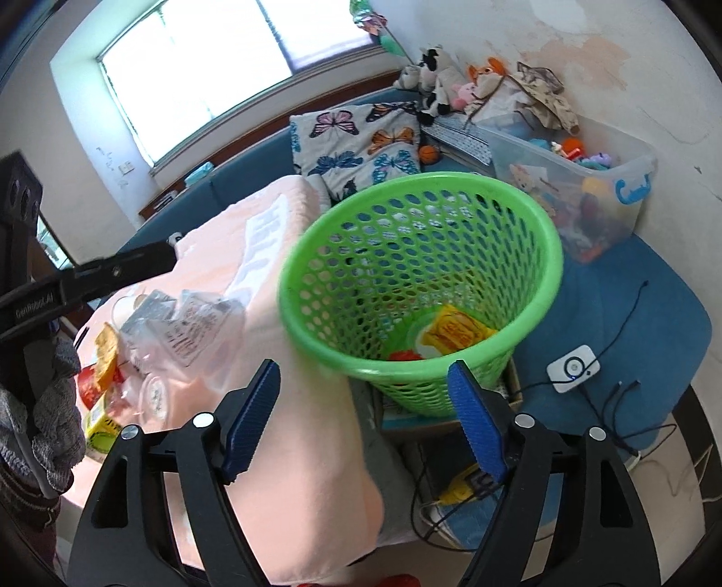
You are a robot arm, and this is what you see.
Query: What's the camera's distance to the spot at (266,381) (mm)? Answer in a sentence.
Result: Looking through the camera, the spot at (266,381) is about 98 mm away.
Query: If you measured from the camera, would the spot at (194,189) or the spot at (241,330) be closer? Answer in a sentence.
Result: Looking at the spot at (194,189) and the spot at (241,330), what sits nearer the lens is the spot at (241,330).
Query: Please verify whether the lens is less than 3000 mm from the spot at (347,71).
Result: Yes.
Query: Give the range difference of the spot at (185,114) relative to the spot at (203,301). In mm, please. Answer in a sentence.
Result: Along the optical axis, the spot at (185,114) is offset behind the spot at (203,301) by 1217 mm.
